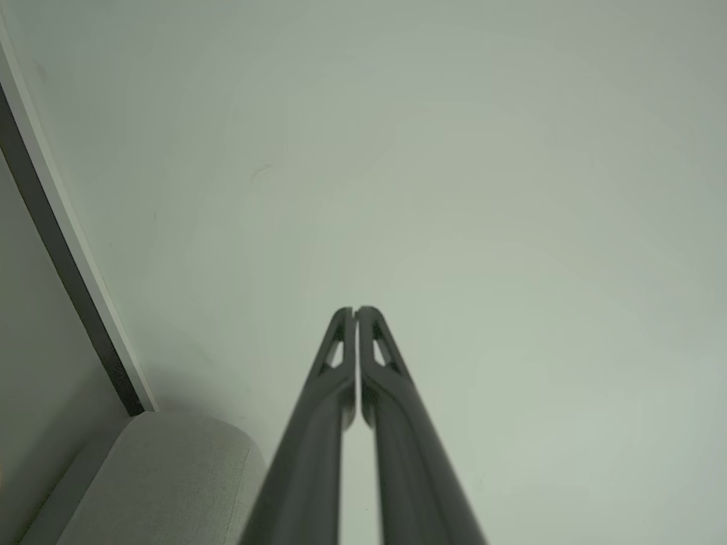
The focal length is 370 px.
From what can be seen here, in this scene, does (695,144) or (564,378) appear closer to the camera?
(695,144)

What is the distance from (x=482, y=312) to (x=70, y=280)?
2.383 feet

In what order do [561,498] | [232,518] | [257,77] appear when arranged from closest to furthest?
[257,77] → [232,518] → [561,498]

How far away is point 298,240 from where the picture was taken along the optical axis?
23.22 inches

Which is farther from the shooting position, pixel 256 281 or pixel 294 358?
pixel 294 358

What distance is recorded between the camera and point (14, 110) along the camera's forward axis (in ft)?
1.531

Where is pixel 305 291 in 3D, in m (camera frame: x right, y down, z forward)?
(-0.101, 0.033, 0.641)

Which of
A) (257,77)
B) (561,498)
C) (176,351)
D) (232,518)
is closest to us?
(257,77)

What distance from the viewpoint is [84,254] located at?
583 mm

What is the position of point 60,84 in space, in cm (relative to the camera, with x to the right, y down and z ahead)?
(-39.8, -24.9, 46.4)

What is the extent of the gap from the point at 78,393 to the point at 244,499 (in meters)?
0.373

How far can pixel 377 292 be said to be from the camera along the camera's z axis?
64.4cm

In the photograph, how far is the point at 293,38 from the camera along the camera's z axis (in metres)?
0.452

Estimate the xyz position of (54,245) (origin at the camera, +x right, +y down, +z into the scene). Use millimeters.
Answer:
(-508, -45, 577)

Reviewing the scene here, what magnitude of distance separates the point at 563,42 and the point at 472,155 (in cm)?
16.3

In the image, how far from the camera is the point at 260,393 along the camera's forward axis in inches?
30.39

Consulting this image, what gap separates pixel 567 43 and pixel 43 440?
96.1cm

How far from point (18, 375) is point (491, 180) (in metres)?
0.769

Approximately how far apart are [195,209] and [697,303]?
87.0 cm

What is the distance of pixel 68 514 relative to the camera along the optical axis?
0.488 metres

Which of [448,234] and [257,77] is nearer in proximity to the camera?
[257,77]

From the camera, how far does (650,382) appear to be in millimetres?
760

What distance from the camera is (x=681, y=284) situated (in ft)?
2.094
